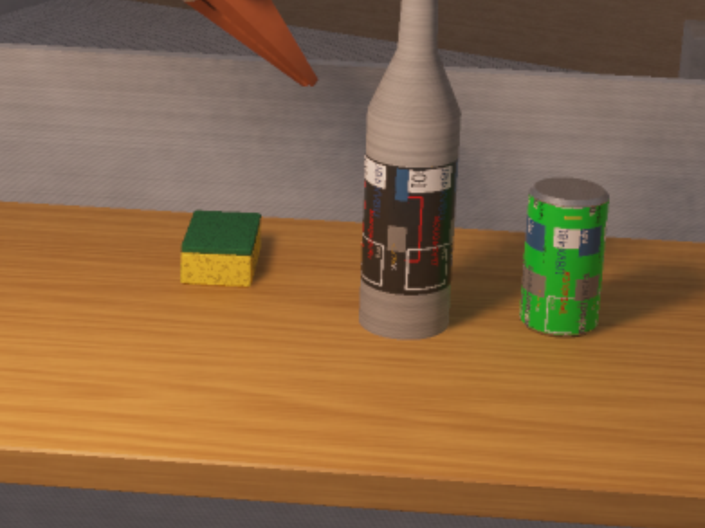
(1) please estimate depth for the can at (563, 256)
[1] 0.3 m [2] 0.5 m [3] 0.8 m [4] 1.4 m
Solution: [4] 1.4 m
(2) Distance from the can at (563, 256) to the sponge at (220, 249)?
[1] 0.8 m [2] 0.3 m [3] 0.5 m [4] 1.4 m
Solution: [2] 0.3 m
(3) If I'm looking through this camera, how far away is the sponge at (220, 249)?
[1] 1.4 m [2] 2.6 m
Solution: [1] 1.4 m
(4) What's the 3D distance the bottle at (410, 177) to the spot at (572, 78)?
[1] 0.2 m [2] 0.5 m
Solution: [2] 0.5 m
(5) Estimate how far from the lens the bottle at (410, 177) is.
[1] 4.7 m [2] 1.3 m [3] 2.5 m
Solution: [2] 1.3 m
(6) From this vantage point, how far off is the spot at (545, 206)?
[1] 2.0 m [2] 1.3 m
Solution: [2] 1.3 m
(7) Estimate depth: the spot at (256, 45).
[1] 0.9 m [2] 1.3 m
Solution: [2] 1.3 m
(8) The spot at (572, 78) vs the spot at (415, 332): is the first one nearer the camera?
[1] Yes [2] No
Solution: [2] No
